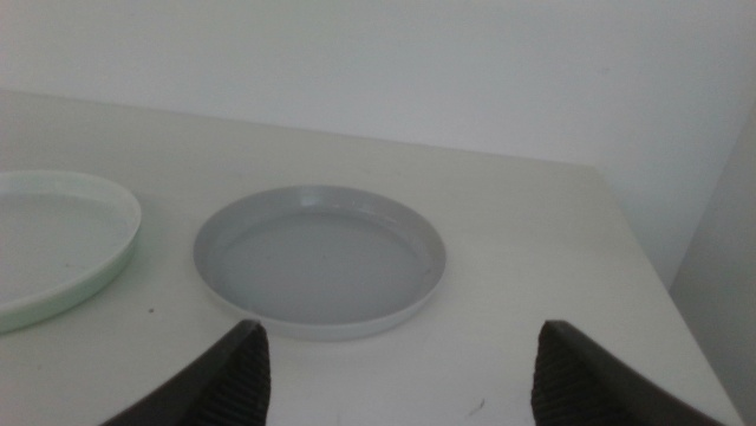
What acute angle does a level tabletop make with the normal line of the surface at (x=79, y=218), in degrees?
89
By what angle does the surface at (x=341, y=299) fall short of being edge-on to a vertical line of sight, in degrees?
90
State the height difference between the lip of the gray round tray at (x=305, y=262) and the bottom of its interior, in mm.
15
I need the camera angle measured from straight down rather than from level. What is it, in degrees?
60
